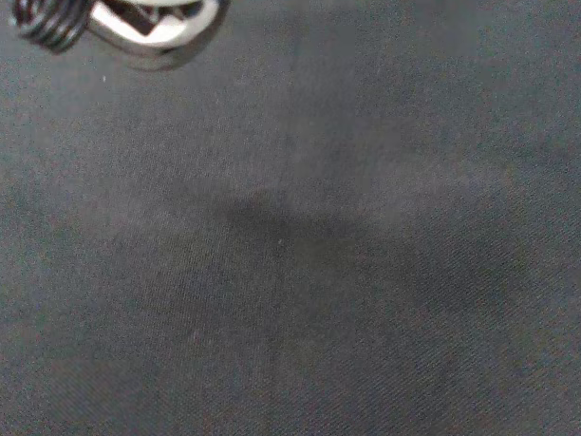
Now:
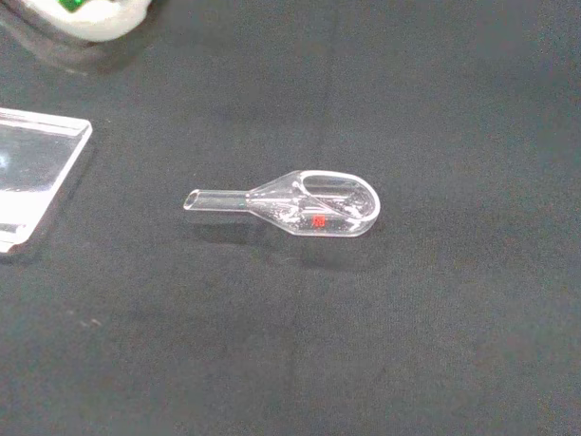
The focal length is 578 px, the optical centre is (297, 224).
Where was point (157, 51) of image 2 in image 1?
out of view
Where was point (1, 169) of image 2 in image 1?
out of view
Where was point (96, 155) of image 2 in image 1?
out of view
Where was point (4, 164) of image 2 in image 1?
out of view
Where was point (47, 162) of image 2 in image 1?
out of view
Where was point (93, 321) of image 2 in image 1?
out of view
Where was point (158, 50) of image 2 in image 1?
out of view
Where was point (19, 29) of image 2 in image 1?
out of view
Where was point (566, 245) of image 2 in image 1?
out of view
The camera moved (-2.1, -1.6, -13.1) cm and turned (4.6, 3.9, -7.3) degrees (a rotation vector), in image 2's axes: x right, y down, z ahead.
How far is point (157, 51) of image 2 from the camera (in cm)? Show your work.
Match in image 1: out of view, so can't triangulate
Estimated depth ≈ 42.9 cm
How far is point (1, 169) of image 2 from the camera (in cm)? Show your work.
Match in image 1: out of view, so can't triangulate
Estimated depth ≈ 35.1 cm
